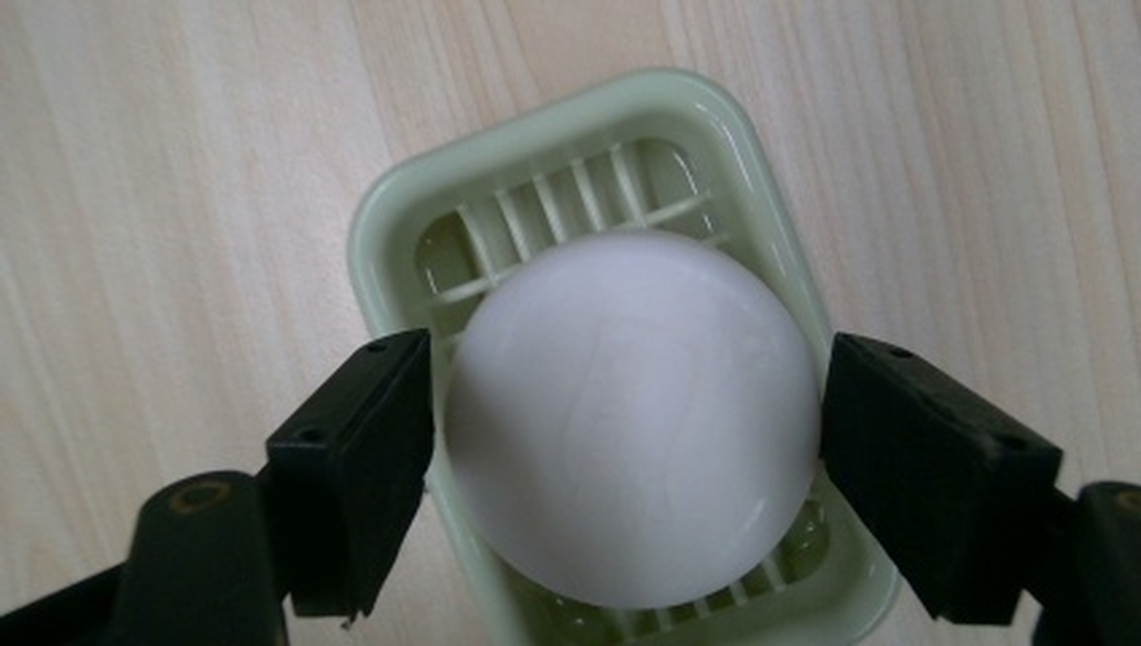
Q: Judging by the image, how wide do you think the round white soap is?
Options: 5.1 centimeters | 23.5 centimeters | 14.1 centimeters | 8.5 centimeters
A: 5.1 centimeters
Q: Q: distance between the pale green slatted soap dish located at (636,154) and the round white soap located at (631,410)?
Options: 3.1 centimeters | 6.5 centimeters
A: 6.5 centimeters
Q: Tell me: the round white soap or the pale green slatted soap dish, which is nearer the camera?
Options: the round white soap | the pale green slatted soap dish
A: the round white soap
